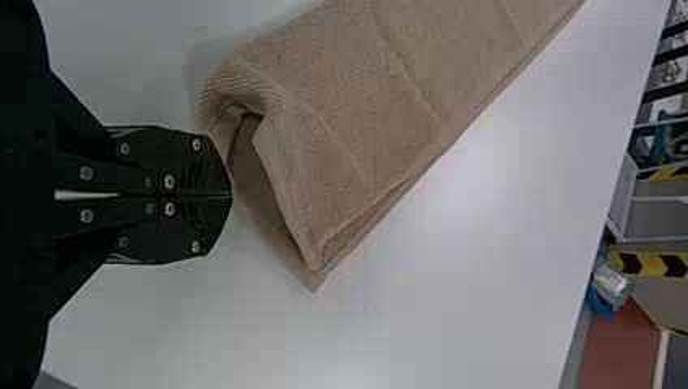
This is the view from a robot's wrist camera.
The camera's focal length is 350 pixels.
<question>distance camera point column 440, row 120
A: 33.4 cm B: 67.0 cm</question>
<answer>A: 33.4 cm</answer>
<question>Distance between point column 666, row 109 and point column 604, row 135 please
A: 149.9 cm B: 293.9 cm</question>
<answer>B: 293.9 cm</answer>
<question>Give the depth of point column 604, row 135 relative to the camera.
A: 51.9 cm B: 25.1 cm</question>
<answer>A: 51.9 cm</answer>
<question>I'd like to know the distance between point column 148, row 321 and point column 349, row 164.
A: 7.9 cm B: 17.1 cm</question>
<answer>B: 17.1 cm</answer>
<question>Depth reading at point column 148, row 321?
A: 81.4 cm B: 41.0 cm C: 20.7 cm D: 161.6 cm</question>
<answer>C: 20.7 cm</answer>
